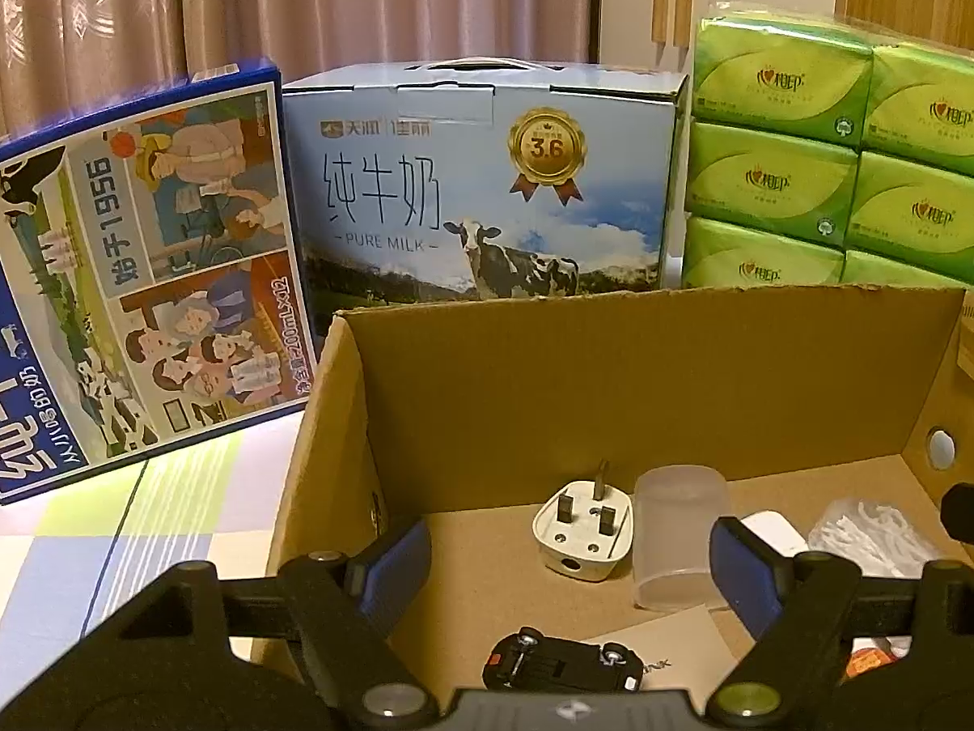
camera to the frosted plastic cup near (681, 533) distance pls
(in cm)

The frosted plastic cup near (681, 533) sits about 28.0 centimetres away.

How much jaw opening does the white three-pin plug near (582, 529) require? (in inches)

That'd be about 1.9 inches.

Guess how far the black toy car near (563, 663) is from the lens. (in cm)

I'd say 21.9 centimetres.

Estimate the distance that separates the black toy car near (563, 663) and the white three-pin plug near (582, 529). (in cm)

About 8.0 centimetres apart.

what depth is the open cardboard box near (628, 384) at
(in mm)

Looks like 284 millimetres.

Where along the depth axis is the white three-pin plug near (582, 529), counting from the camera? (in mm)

288 millimetres from the camera.

